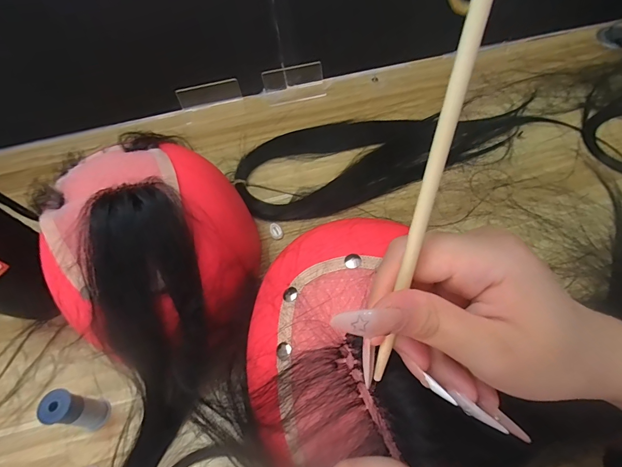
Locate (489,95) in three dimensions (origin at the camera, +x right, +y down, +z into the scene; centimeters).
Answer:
(22.2, -17.2, 43.4)

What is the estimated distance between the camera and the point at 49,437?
277 mm

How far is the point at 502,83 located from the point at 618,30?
21.8 centimetres

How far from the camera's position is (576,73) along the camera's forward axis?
451mm

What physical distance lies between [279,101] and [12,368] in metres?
0.403

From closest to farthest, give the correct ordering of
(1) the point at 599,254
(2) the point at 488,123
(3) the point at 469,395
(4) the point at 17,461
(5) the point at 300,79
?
(3) the point at 469,395, (4) the point at 17,461, (1) the point at 599,254, (2) the point at 488,123, (5) the point at 300,79

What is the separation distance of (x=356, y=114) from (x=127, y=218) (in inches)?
12.35

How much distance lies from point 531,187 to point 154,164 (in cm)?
36.1

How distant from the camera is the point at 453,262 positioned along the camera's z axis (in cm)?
13.8

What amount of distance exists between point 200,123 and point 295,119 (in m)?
0.124

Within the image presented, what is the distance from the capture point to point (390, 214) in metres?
0.359

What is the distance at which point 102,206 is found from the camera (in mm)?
230

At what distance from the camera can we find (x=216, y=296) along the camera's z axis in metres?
0.259

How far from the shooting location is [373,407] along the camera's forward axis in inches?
6.73

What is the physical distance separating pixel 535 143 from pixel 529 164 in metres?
0.033

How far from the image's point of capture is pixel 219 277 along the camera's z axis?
0.853 ft

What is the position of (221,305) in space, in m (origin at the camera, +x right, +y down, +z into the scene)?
(-0.066, 0.054, 0.264)

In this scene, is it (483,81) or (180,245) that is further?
(483,81)

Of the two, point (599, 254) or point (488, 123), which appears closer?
point (599, 254)

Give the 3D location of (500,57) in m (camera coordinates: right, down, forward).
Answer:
(0.256, -0.238, 0.472)

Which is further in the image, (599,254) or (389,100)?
(389,100)

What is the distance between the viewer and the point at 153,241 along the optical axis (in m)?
0.233

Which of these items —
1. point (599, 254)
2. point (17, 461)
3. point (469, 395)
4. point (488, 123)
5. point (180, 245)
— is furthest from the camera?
point (488, 123)
